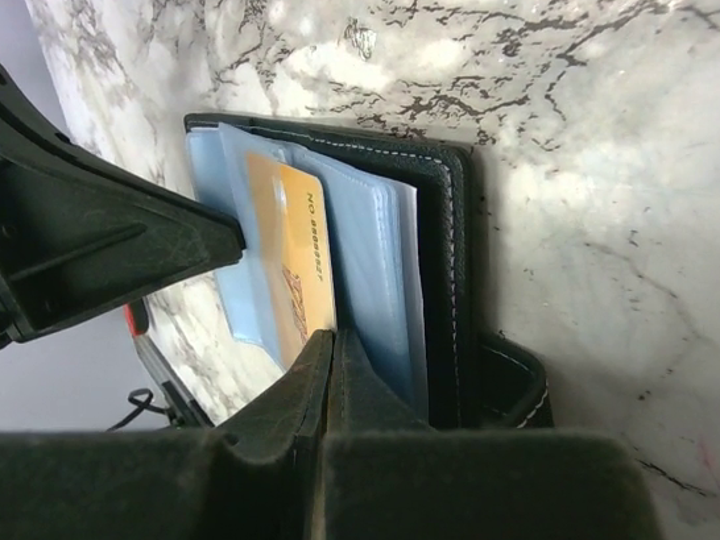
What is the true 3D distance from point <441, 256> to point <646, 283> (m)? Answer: 0.041 m
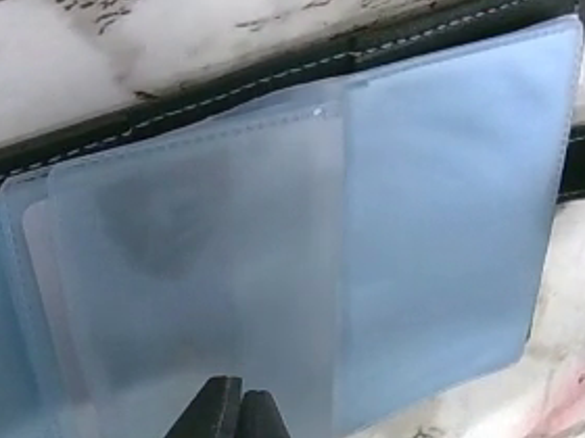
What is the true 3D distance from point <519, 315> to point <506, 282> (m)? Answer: 0.015 m
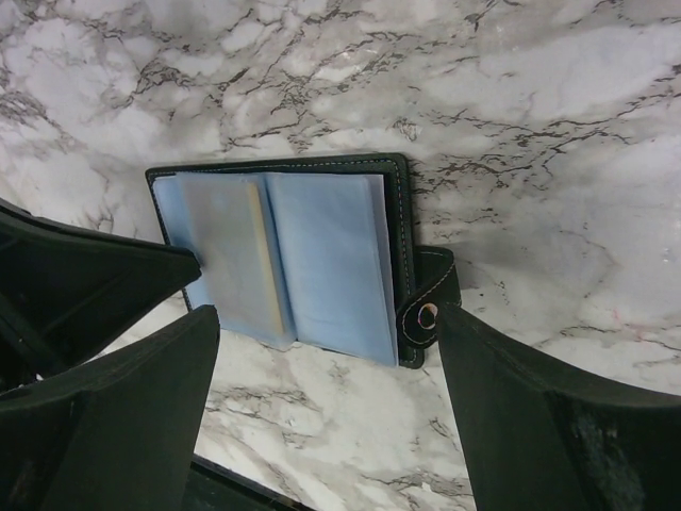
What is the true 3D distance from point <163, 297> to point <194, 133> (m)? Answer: 0.088 m
